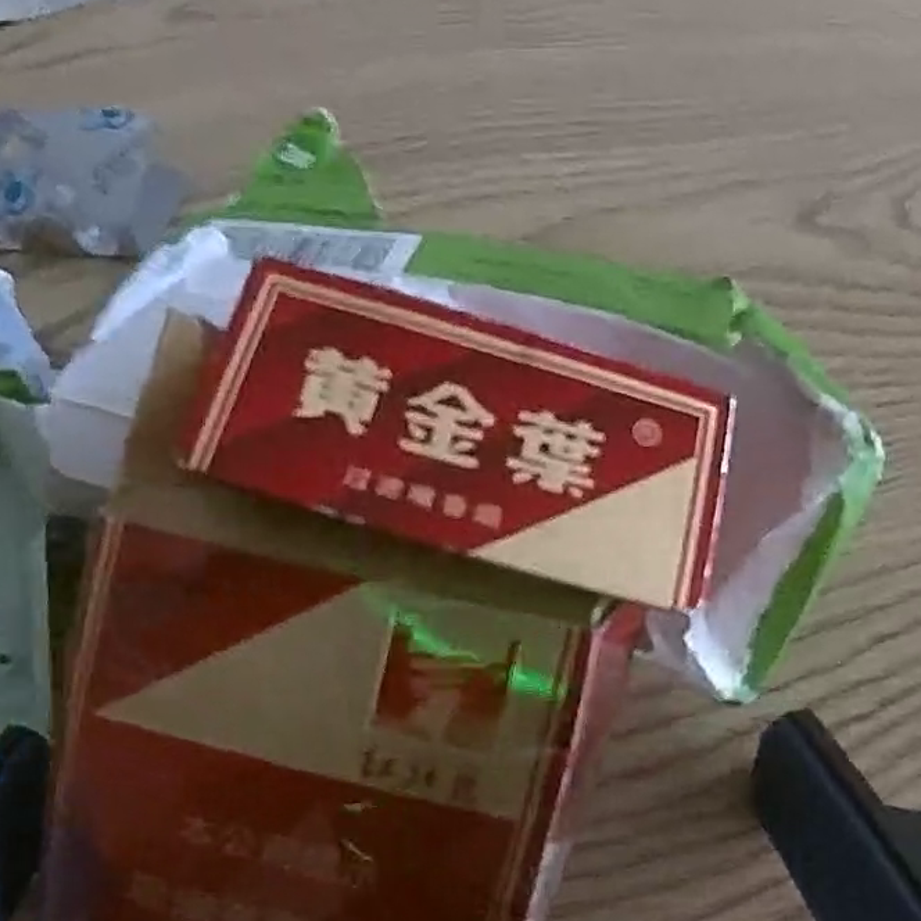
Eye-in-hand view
Q1. The red carton located at x=354, y=402 — how long is it in cm?
A1. Approximately 5.5 cm

Q2. If I'm looking through this camera, how far away is the red carton located at x=354, y=402 in cm?
A2. Approximately 8.6 cm

